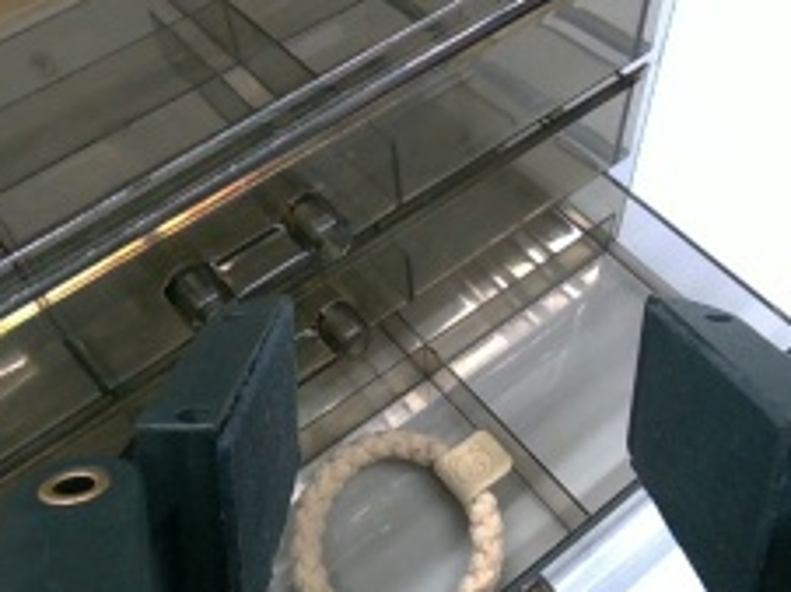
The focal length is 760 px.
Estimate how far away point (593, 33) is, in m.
0.167
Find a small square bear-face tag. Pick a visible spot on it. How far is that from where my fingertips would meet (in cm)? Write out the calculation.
Where the fingertips would meet: at (481, 402), depth ≈ 11.2 cm
Small square bear-face tag: at (470, 467), depth ≈ 20.2 cm
Ahead = object depth − fingertip depth = 20.2 − 11.2 = 9.0 cm
Right of the fingertips ≈ 0.5 cm
Down from the fingertips ≈ 1.9 cm
Distance = √(ahead² + right² + down²) = √(9.0² + 0.5² + 1.9²) = 9.2 cm
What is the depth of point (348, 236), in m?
0.145
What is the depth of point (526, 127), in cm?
17.5
